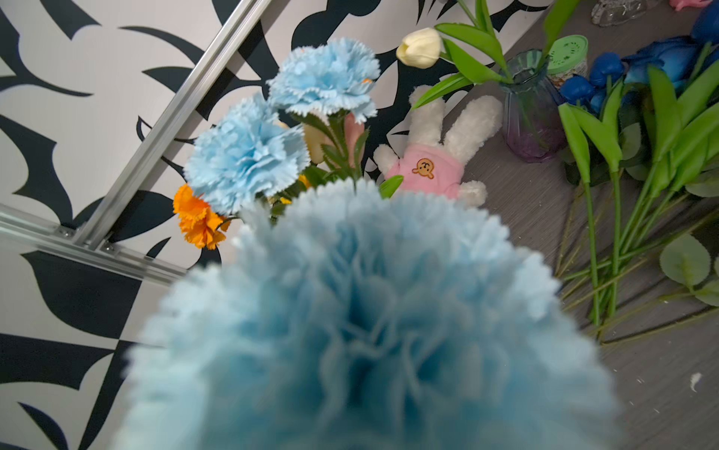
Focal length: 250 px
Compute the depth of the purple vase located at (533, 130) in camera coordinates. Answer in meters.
roughly 0.361 meters
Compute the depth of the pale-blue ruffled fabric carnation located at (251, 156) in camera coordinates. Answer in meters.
roughly 0.133 meters
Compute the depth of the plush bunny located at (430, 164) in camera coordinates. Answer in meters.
roughly 0.441 meters
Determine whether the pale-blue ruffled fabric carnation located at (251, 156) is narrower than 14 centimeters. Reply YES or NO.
YES
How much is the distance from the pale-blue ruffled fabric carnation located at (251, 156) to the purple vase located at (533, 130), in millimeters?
roughly 386 millimeters
